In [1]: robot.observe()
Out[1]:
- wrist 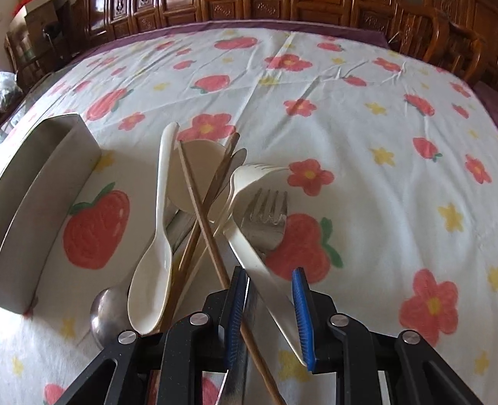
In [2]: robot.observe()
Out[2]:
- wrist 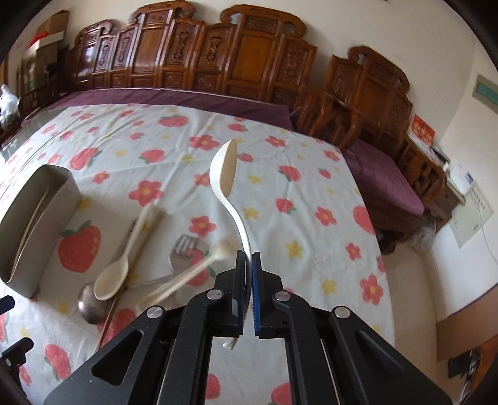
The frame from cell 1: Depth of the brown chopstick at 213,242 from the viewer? 134 millimeters
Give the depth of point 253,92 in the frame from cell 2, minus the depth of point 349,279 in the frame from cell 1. 851 millimeters
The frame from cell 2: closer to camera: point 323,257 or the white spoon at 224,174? the white spoon at 224,174
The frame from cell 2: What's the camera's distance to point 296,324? 62 millimeters
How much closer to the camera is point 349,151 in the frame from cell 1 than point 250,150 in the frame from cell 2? 217 millimeters
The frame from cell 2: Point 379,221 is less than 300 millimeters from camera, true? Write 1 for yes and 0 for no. 0
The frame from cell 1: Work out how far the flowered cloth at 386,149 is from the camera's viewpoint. 193 millimeters
